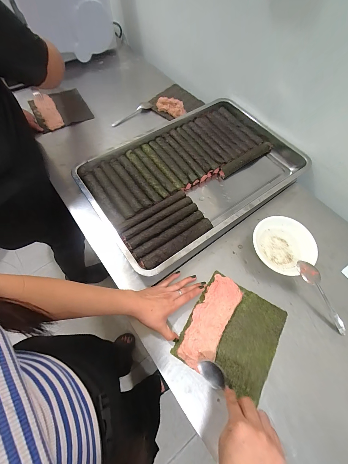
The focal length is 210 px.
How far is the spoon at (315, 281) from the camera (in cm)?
46.2
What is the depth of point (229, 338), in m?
0.430
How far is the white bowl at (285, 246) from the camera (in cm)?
50.6
